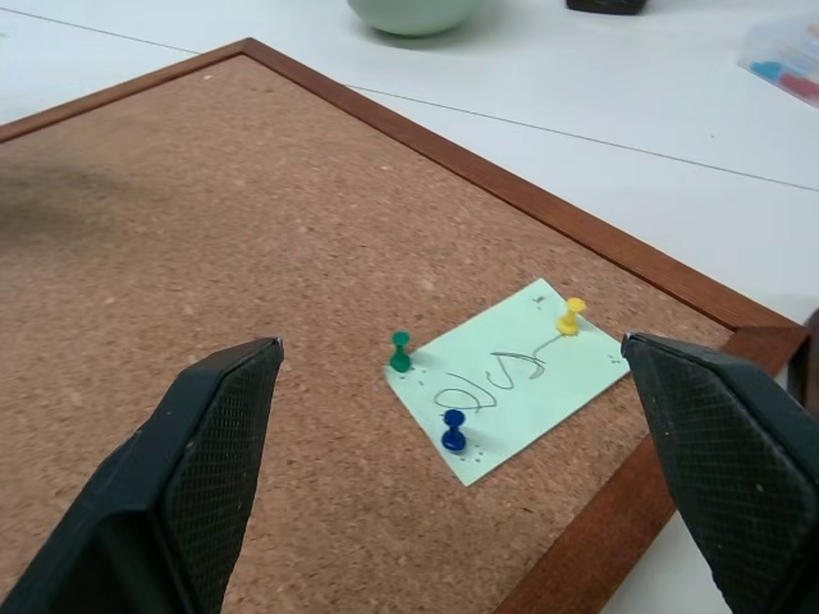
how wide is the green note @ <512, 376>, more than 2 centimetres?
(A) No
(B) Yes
(B)

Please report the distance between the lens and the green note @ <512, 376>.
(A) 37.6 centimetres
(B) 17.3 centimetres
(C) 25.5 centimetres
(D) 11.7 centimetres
(B)

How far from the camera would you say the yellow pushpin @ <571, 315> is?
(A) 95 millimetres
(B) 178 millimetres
(B)

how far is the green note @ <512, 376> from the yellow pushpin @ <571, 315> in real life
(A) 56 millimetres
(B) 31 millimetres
(B)

